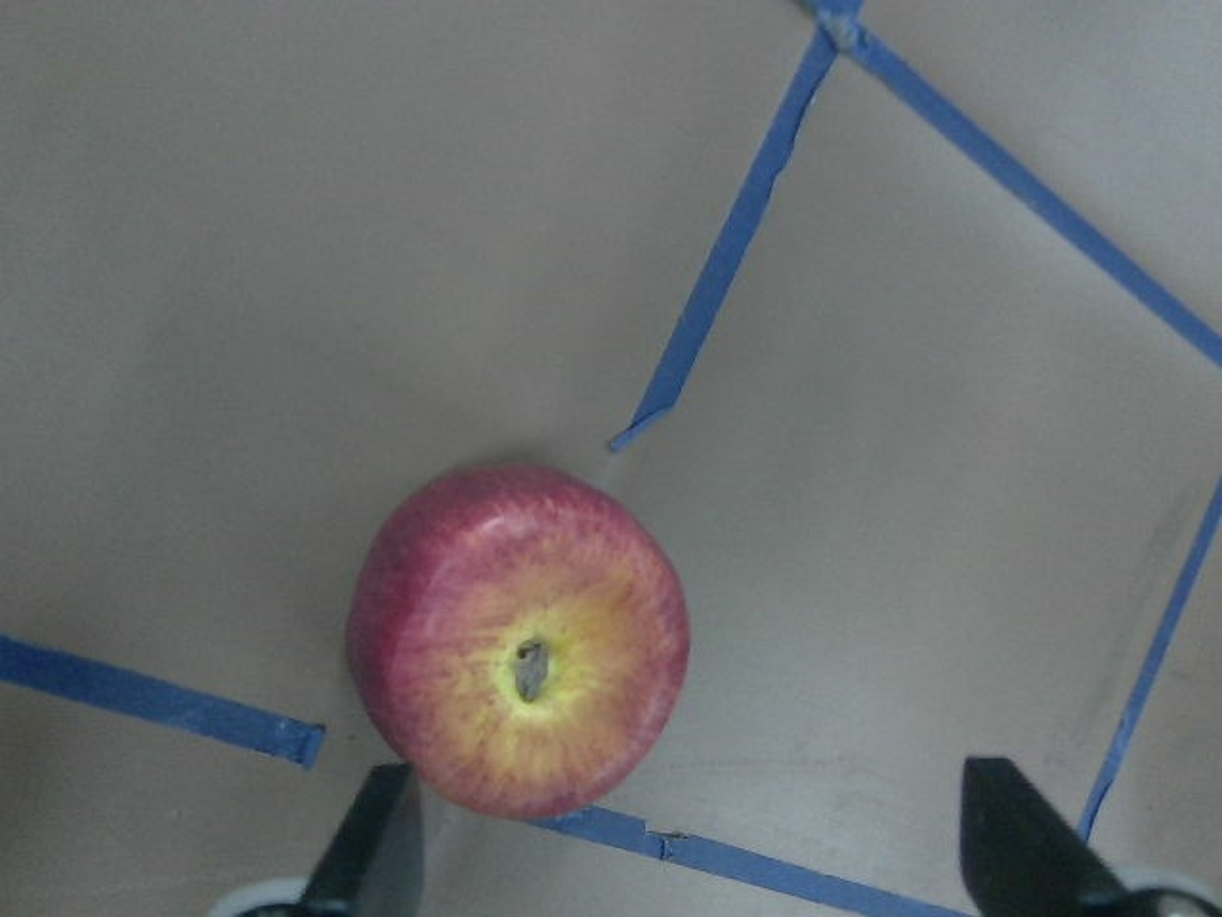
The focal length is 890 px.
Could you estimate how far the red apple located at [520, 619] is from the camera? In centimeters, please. 20.8 cm.
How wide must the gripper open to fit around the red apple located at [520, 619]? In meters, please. 0.088 m
